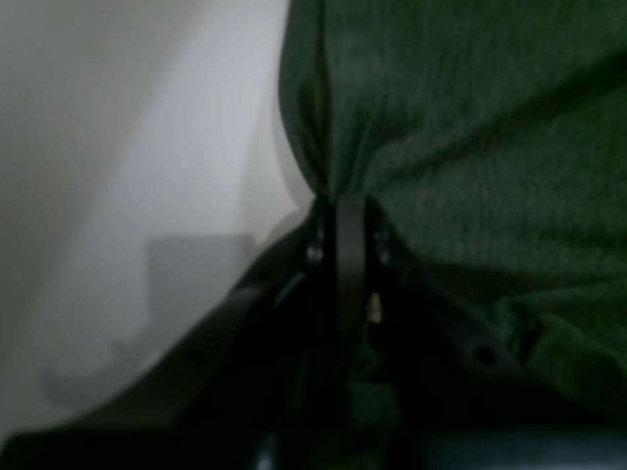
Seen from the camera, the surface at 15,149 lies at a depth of 17cm.
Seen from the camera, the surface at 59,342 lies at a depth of 17cm.
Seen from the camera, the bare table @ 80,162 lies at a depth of 16cm.
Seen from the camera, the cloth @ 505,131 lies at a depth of 12cm.
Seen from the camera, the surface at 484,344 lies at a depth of 6cm.
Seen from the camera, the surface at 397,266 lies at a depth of 9cm.
